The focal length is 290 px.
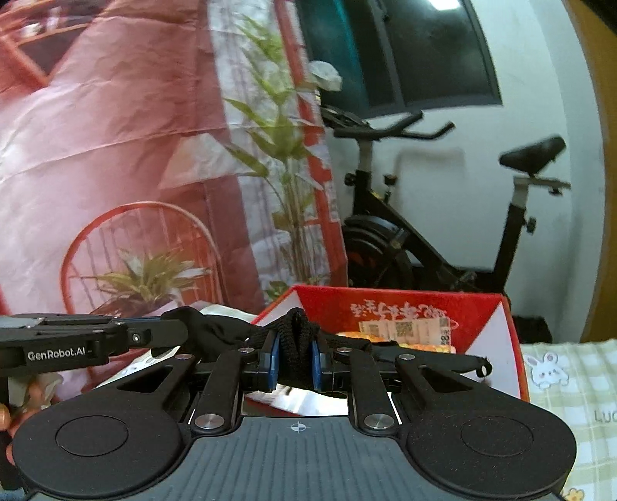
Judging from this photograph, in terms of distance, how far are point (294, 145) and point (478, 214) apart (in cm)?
79.3

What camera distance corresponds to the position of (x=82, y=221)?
477mm

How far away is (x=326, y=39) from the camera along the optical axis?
1331 millimetres

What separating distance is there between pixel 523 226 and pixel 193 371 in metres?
0.967

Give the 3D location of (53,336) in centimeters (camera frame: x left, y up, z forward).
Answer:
(12.3, -3.4, 10.5)

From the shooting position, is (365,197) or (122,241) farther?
(365,197)

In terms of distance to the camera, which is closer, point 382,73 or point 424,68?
point 424,68

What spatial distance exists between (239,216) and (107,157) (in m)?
0.389

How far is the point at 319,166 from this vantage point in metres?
0.950

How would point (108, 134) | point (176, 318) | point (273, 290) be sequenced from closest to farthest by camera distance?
point (176, 318) < point (108, 134) < point (273, 290)

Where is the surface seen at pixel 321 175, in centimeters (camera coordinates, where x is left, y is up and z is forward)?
(-8.8, 32.5, 96.1)

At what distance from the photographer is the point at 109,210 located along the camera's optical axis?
51.9cm

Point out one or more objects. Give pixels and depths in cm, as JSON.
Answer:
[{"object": "red printed backdrop", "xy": [116, 153], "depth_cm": 50.5}, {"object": "knitted cuff", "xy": [296, 339], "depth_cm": 12.4}, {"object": "open red strawberry box", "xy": [478, 308], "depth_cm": 31.0}]

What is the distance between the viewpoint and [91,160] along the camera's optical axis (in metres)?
0.467

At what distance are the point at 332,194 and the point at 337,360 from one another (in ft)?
3.196

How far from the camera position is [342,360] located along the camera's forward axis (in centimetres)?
9.4

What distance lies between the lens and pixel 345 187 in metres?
1.148

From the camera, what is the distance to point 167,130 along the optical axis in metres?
0.579
